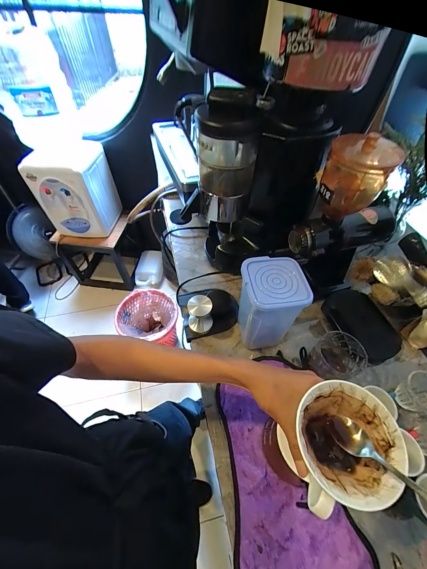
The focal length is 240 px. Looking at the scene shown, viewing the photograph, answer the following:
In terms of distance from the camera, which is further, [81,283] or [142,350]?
[81,283]

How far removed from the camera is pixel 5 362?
0.237 m

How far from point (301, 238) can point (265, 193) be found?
0.188 m

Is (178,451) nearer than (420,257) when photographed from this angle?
Yes

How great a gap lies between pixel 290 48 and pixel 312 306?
0.488m

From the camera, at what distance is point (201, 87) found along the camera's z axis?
2.082ft

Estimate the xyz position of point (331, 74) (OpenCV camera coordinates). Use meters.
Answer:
(0.167, -0.297, 0.335)

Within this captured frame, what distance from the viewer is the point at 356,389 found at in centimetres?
28.0

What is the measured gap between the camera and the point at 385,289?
46.4 cm

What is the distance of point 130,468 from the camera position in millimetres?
340

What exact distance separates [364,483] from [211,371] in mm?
200

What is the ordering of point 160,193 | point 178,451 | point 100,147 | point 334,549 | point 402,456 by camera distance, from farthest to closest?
point 100,147, point 160,193, point 178,451, point 334,549, point 402,456

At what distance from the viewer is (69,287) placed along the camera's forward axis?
176.7 cm

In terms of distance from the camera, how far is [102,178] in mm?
1310

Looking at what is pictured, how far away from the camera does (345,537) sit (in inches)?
13.88

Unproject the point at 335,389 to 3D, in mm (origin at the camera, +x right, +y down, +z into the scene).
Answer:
(147, 127, 286)

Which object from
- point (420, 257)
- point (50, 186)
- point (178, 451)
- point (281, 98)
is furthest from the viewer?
point (50, 186)

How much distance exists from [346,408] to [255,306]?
0.587 feet

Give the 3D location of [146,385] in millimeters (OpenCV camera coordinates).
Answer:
(-382, 579, 1362)

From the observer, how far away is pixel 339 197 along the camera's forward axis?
1.495 feet

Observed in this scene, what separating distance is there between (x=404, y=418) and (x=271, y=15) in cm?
72.5

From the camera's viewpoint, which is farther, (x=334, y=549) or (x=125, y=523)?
(x=334, y=549)

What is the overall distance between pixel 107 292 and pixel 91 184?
2.667 feet
